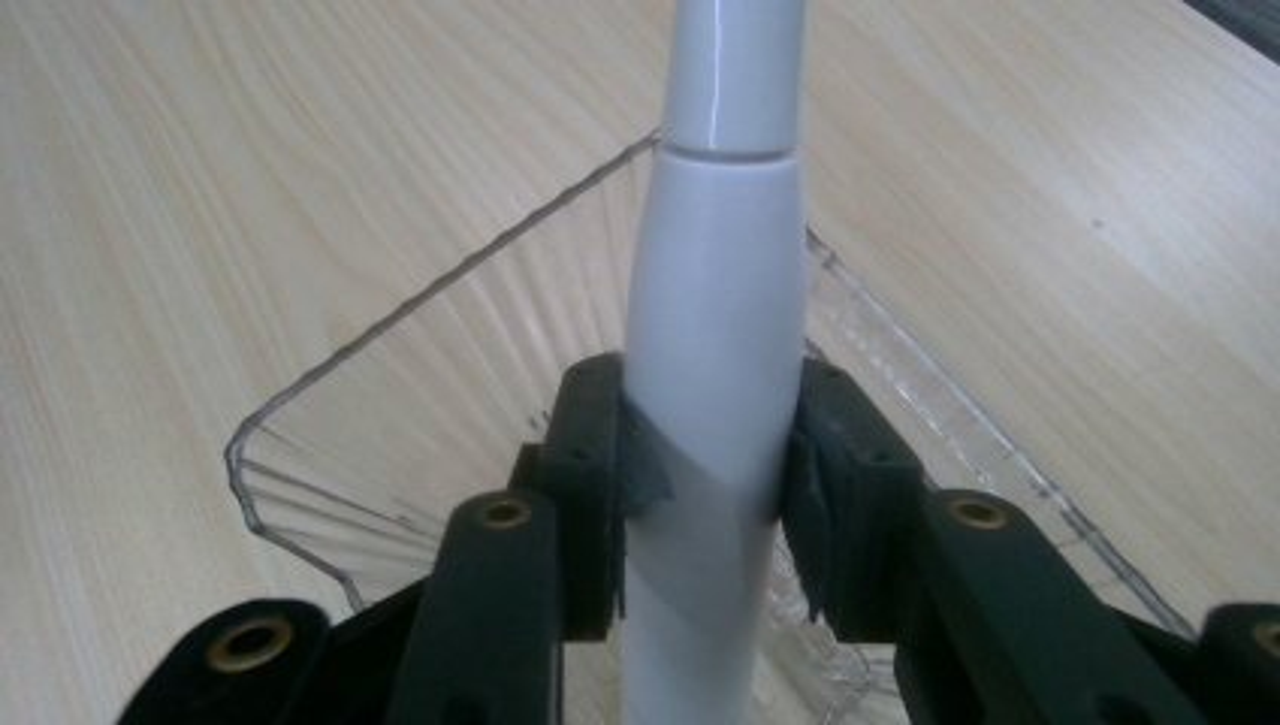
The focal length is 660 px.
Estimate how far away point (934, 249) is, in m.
0.229
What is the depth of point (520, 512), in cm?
7.1
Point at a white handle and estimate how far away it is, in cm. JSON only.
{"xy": [716, 345], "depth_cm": 8.1}
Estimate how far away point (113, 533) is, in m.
0.200
